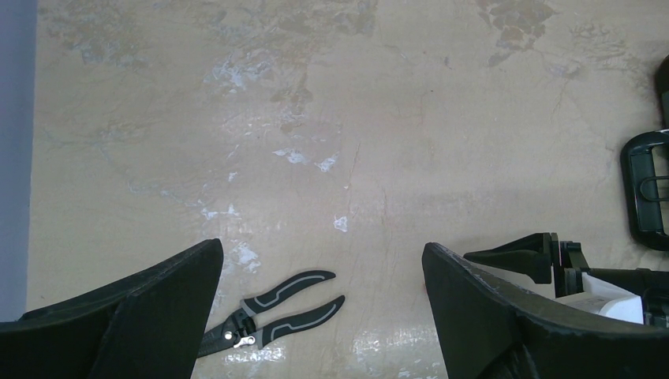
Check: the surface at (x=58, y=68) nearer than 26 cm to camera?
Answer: no
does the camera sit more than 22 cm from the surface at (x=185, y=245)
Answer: yes
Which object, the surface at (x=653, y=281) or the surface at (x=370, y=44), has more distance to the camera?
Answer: the surface at (x=370, y=44)
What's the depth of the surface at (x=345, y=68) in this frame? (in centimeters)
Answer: 40.4 cm
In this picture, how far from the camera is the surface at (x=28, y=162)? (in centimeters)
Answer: 37.0 cm
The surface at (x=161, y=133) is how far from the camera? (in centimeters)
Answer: 38.2 cm
